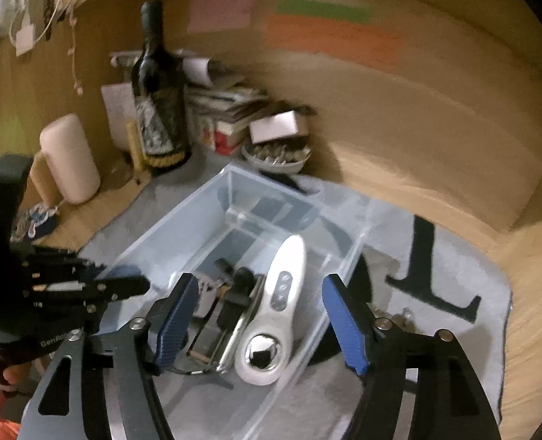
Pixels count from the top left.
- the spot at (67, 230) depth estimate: 265 mm
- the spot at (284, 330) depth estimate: 168 mm
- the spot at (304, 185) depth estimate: 340 mm
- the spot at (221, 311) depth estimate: 192 mm
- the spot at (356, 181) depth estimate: 386 mm
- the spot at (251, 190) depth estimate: 253 mm
